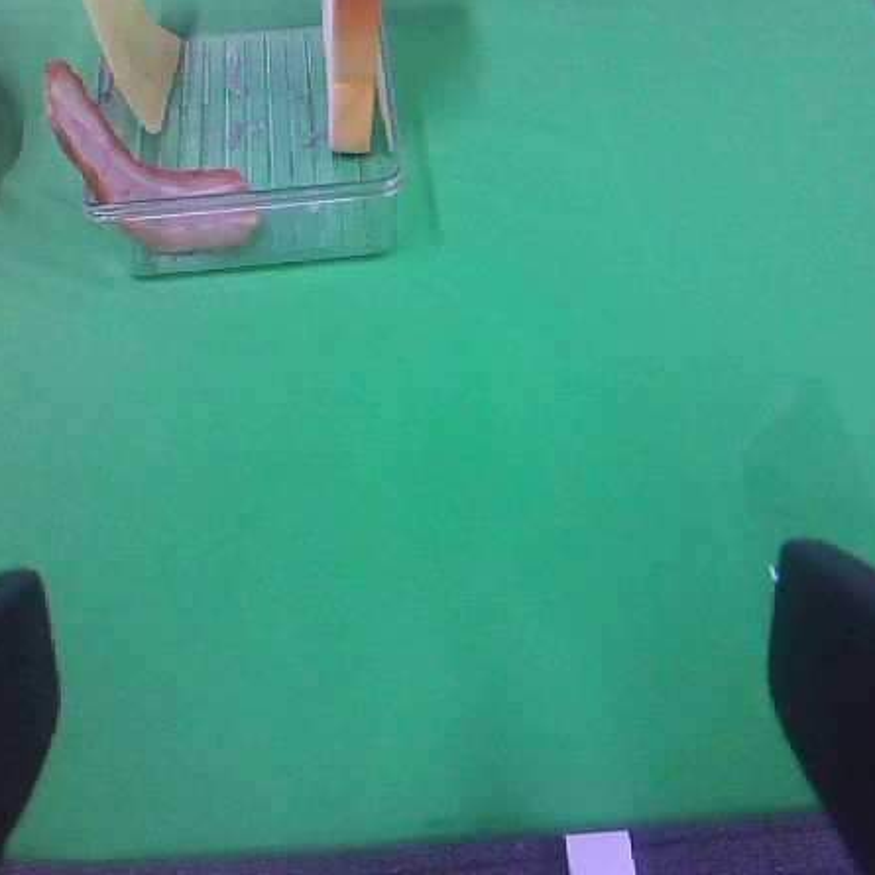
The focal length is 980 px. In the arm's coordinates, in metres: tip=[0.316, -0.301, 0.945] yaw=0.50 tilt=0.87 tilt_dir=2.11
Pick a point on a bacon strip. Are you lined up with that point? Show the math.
Bacon strip: at (115, 175)
Going straight down, the gripper lands at: (405, 798)
Offset right in the picture ~ -0.121 m
Offset up in the picture ~ 0.242 m
Picture right, in the arm's axes = (cos(yaw), sin(yaw)) = (cos(0.50), sin(0.50)) = (0.878, 0.479)
Picture up, in the arm's axes = (-sin(yaw), cos(yaw)) = (-0.479, 0.878)
Move = offset right * picture right + offset up * picture up = -0.121 * (0.878, 0.479) + 0.242 * (-0.479, 0.878) = (-0.222, 0.155) m
New position = tip + move = (0.316, -0.301) + (-0.222, 0.155) = (0.094, -0.146) m
Distance to move = sqrt((-0.222)**2 + 0.155**2) = 0.271 m
Lined up (within 0.02 m)? 0.271 >= 0.02, so no
